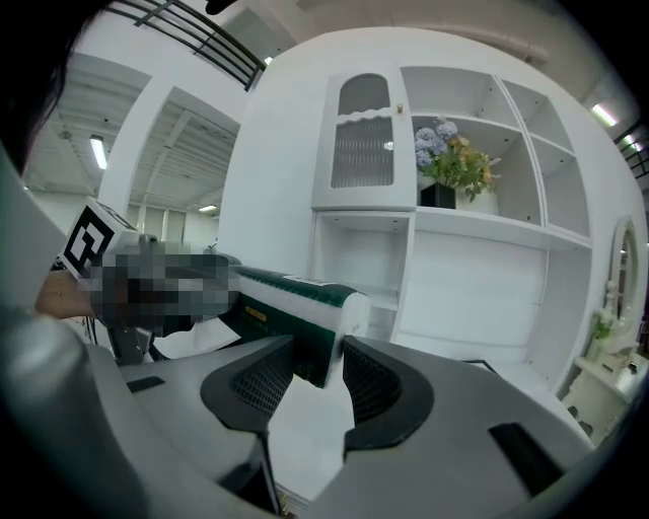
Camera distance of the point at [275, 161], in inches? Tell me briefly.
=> Seen from the camera, the point at [275, 161] lies at a depth of 34.9 inches.
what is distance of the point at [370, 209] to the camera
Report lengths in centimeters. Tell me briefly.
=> The distance from the camera to the point at [370, 209] is 39.2 centimeters.
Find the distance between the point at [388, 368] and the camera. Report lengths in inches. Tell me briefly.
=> The z-distance from the camera to the point at [388, 368] is 2.4 inches.
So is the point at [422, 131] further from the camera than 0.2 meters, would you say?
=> Yes.
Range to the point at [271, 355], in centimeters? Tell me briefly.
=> Along the camera's viewing axis, the point at [271, 355] is 8.0 centimeters out.
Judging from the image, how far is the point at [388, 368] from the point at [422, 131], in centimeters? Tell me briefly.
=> The 3D distance between the point at [388, 368] and the point at [422, 131] comes to 54.4 centimeters.
